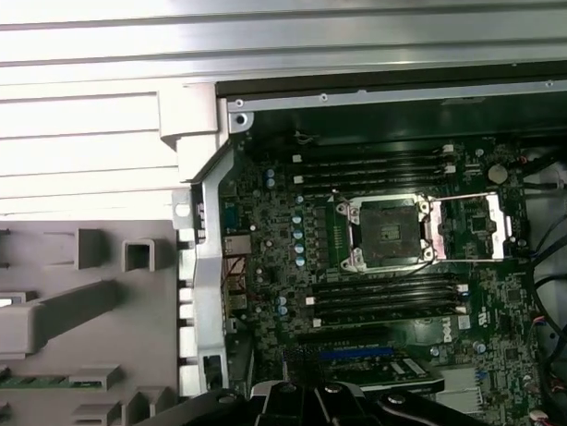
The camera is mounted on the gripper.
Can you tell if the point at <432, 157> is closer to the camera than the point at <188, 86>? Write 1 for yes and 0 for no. 0
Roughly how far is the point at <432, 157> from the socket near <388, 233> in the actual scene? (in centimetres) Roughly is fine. 9
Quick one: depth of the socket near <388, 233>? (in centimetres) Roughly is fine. 36
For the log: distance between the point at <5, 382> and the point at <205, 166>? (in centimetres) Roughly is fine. 32
